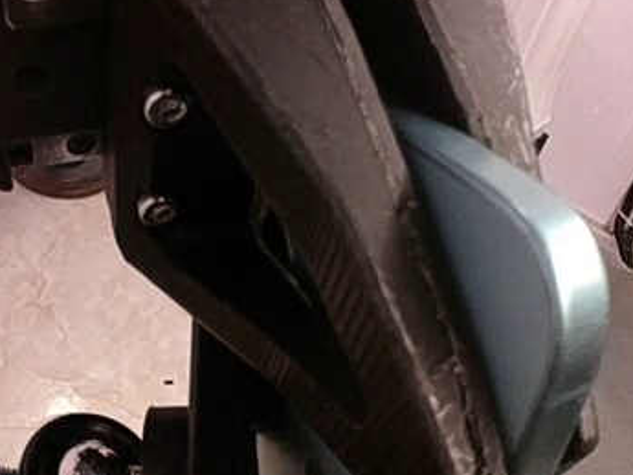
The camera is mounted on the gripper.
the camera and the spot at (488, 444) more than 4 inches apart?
nope
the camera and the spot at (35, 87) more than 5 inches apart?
nope
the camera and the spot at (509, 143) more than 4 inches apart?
nope
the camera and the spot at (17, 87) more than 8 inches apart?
nope
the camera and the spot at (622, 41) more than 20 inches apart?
yep
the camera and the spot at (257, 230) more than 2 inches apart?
yep
